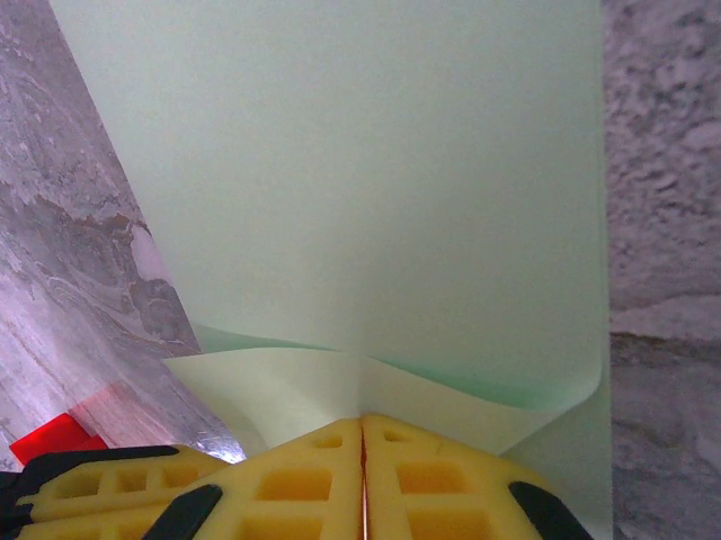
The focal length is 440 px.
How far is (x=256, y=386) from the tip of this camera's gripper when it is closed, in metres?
0.034

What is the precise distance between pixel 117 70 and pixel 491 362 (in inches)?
3.75

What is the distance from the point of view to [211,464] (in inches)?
5.17

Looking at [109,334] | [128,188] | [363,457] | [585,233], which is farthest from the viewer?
[109,334]

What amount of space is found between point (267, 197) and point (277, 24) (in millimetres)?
29

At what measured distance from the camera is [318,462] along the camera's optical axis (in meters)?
0.071

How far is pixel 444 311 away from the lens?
0.224 feet

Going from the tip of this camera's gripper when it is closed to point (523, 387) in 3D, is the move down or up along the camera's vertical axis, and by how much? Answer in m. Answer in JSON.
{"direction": "up", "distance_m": 0.018}

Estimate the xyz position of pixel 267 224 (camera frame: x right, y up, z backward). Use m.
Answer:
(-0.018, 0.009, -0.084)

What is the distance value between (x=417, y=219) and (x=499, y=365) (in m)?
0.025

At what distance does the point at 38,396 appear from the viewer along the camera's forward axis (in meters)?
0.310

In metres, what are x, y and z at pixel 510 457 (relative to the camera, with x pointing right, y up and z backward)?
(0.025, -0.031, -0.072)

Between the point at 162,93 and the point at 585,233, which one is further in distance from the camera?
the point at 162,93

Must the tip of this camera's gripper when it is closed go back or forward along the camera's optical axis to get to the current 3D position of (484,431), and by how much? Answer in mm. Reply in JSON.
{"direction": "back", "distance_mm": 21}

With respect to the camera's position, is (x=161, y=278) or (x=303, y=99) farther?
(x=161, y=278)

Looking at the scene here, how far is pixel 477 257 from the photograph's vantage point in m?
0.061

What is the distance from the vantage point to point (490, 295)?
0.205ft

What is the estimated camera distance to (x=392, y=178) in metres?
0.064

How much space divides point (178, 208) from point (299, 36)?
5.4cm

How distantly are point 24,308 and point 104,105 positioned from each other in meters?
0.181

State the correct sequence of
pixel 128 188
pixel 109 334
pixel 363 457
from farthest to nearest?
1. pixel 109 334
2. pixel 128 188
3. pixel 363 457

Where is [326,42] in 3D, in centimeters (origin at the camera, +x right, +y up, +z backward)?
(-0.5, 3.2, -6.1)

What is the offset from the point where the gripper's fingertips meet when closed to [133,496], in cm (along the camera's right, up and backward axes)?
(-6.1, -2.4, -2.0)

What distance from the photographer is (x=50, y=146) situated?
0.421 feet

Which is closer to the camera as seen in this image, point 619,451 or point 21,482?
point 619,451

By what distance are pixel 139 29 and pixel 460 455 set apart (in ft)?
0.318

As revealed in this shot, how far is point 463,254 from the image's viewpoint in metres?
0.062
